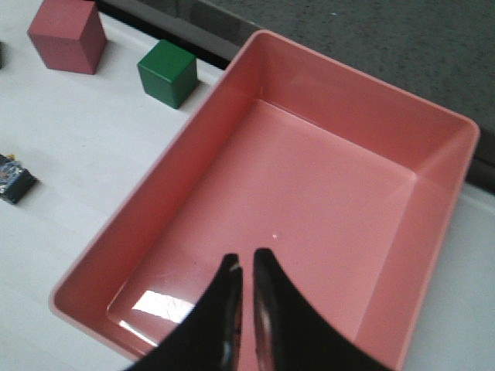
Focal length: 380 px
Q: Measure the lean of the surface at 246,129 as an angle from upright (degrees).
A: ~89 degrees
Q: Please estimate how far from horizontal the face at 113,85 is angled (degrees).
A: ~0 degrees
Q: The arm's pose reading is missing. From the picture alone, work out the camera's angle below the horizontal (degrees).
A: ~65 degrees
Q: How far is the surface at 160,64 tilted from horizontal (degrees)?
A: ~1 degree
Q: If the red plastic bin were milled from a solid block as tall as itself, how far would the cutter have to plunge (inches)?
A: ~3.7 inches
